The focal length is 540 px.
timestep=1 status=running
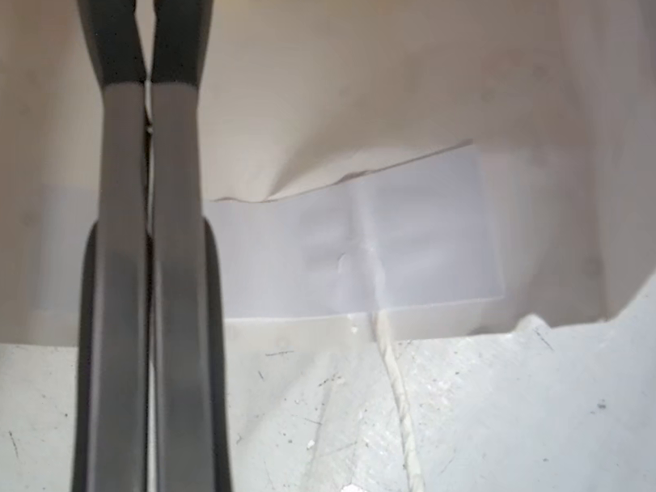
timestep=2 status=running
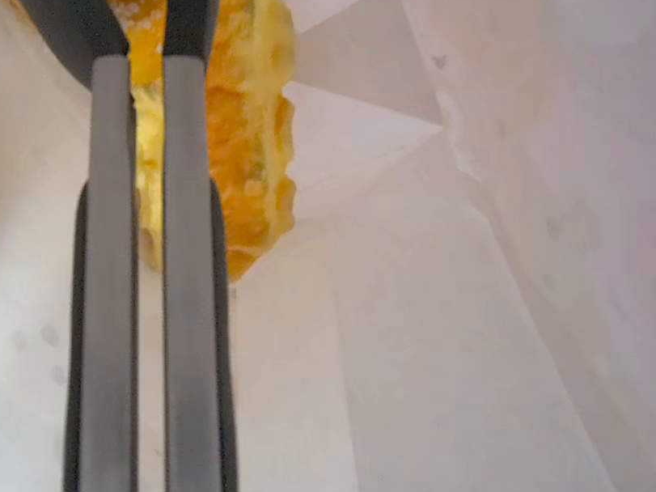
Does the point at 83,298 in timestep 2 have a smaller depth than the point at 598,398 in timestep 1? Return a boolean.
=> true
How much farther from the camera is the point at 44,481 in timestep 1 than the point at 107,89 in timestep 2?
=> 6.6 inches
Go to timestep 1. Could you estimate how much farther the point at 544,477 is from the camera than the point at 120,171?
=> roughly 7.9 inches
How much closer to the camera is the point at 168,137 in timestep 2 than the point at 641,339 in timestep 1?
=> 7.6 inches
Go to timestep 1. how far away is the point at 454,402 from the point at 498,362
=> roughly 1.0 inches
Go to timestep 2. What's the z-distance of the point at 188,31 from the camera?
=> roughly 3.6 inches
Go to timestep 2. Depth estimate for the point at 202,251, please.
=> roughly 3.1 inches
